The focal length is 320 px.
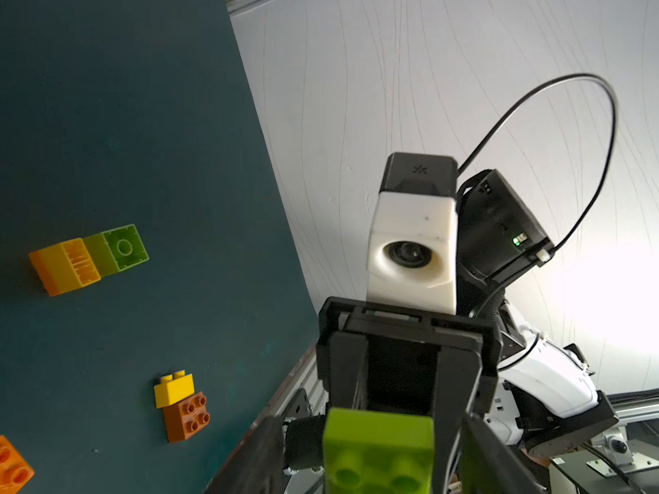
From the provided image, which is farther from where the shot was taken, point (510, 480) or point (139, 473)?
point (139, 473)

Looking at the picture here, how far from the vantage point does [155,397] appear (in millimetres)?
311

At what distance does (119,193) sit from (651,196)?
870 millimetres

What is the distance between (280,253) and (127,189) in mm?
301

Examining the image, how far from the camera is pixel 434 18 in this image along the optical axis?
2.086 feet

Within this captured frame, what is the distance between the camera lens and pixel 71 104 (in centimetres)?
31.1

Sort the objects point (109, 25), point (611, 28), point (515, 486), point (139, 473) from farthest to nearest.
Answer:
1. point (611, 28)
2. point (109, 25)
3. point (139, 473)
4. point (515, 486)

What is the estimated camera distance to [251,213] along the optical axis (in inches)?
21.80

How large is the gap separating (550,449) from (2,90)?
2.023 feet

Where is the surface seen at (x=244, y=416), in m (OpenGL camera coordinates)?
(-0.102, -0.198, -0.414)

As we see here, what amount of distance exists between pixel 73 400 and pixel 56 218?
127 millimetres

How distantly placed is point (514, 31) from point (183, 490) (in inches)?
33.33

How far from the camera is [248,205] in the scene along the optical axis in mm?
552

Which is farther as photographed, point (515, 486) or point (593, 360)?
point (593, 360)

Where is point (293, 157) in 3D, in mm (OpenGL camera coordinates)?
(-75, 186, -731)

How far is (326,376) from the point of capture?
6.73 inches

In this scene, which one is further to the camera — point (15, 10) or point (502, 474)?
point (15, 10)

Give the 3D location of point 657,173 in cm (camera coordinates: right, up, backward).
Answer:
(65.4, 13.9, -55.1)

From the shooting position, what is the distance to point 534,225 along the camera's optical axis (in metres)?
0.210

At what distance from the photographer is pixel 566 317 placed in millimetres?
619

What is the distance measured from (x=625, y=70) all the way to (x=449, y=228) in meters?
0.735

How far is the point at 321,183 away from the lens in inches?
28.44

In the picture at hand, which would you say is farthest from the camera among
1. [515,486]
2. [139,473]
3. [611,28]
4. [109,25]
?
[611,28]
